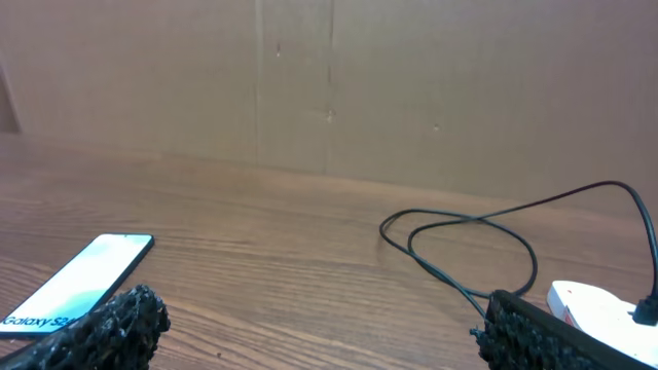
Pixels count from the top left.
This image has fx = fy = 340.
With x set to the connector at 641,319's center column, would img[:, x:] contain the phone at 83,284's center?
no
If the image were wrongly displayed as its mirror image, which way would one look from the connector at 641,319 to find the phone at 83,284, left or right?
right
